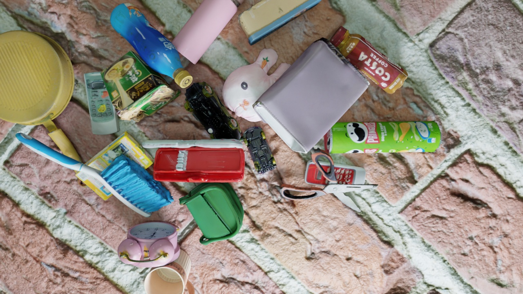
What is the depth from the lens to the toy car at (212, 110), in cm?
80.4
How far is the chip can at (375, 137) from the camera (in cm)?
80.7
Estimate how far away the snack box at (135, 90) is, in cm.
76.8
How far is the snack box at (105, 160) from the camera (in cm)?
81.2
